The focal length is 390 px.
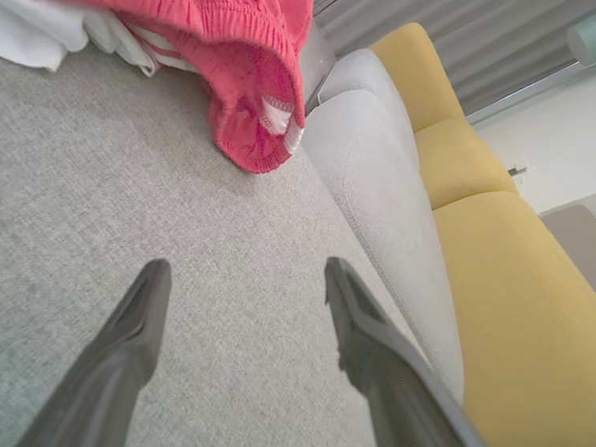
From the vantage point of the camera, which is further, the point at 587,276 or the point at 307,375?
the point at 587,276

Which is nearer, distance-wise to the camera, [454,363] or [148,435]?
[148,435]

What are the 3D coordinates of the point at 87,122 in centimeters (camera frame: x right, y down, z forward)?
(-8.5, -4.1, 14.9)

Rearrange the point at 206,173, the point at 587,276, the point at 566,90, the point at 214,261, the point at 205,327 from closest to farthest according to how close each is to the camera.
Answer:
the point at 205,327 → the point at 214,261 → the point at 206,173 → the point at 587,276 → the point at 566,90

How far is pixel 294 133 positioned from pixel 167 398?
15.8 cm

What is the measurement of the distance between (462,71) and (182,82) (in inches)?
145.40

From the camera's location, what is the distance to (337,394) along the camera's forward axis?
0.233 metres

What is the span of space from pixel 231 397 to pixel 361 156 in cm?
70.3

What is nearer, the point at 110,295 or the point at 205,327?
the point at 110,295

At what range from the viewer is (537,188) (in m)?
2.076

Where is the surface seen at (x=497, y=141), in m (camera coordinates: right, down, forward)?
(1.333, -0.546, 2.803)

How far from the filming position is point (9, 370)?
9.6cm

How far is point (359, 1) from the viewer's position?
3.292 meters

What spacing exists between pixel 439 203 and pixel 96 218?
71.09 inches

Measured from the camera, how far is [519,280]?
113.6 cm

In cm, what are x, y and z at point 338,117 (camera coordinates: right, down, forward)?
(11.2, -30.1, 114.1)

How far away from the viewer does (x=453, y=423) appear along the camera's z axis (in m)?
0.063

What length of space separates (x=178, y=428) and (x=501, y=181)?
1.838 m

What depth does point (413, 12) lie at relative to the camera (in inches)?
128.98

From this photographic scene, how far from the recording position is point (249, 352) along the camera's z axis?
0.181 m

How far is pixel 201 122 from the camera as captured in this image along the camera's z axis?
225 mm

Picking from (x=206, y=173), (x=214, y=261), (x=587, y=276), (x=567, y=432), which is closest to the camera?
(x=214, y=261)

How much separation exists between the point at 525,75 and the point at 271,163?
3813 millimetres
